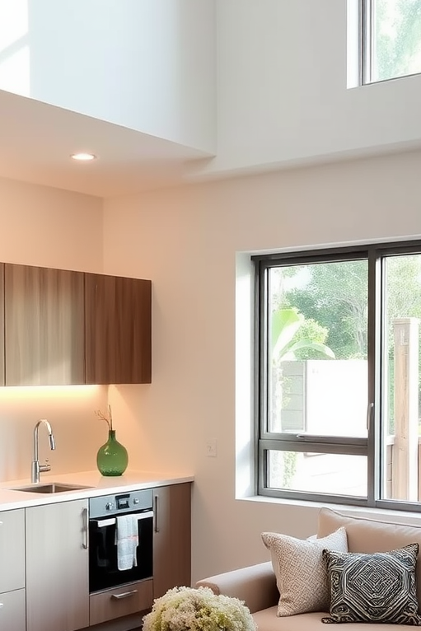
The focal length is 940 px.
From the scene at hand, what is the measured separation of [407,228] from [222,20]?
164cm

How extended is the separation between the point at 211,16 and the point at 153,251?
1.43m

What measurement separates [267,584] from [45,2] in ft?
9.15

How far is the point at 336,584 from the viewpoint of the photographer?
382 cm

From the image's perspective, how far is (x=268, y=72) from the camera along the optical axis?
5.23 meters

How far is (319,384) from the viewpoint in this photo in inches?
212

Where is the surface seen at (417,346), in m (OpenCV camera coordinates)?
(1.10, 0.17, 4.97)

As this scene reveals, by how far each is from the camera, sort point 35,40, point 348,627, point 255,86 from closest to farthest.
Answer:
point 348,627, point 35,40, point 255,86

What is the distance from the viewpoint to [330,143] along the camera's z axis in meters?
4.95

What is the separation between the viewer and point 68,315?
5460mm

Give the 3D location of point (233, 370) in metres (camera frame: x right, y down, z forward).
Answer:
(0.14, 0.33, 5.53)

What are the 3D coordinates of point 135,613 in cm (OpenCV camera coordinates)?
(-44, 175, 537)

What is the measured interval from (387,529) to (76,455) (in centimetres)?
251

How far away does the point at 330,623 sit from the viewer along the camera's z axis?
3.72m

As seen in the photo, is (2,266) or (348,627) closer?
(348,627)

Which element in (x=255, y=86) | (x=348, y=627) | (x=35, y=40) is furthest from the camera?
(x=255, y=86)

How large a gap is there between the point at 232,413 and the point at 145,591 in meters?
1.15

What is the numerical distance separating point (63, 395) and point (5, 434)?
1.73 ft

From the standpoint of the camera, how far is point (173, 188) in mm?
5923

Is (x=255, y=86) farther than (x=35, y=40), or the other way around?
(x=255, y=86)

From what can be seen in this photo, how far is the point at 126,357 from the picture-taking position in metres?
5.82

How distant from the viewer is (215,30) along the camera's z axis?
5471 millimetres
